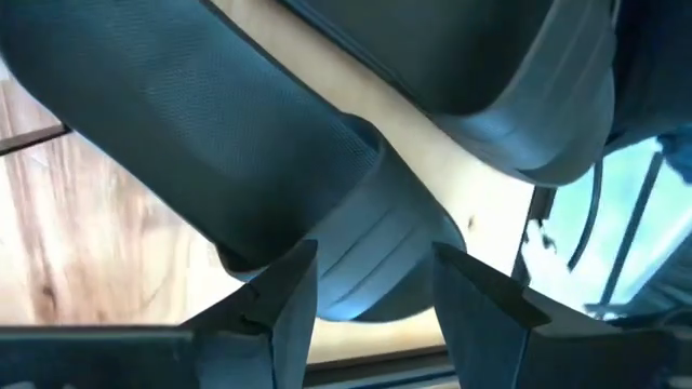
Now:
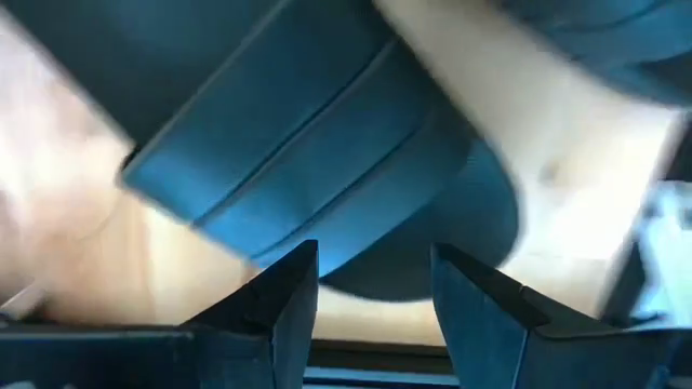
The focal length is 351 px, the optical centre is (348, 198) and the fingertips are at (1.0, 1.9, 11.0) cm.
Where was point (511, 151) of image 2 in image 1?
[450, 210]
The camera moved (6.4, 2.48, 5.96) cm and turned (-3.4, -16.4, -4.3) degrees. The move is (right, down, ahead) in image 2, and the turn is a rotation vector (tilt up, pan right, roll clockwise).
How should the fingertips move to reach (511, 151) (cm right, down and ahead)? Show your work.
Same point in image 1: (450, 210)
Lens distortion: small
Without the rotation = (450, 210) rotated by (3.4, 16.4, 4.3) degrees = (572, 202)
Shift in x = 572 - 511 = 61 px
Pixels from centre = 572 - 348 = 224 px
Depth = (focal length · move right - pixels from centre · move ahead) / shift = (351 · 6.4 - 224 · 5.96) / 61 = (2246.4 - 1335.04) / 61 = 911.36 / 61 = 14.9 cm
Right of the camera = (x - centre x) · depth / focal length = (511 - 348) · 14.9 / 351 = 6.9 cm
Down from the camera = (y - centre y) · depth / focal length = (151 - 198) · 14.9 / 351 = -2.0 cm
Offset = (right, down, depth) - fingertips = (6.9, -2.0, 14.9) - (1.0, 1.9, 11.0) = (5.9, -3.9, 3.9) cm
Would the fingertips close on that exact spot? no
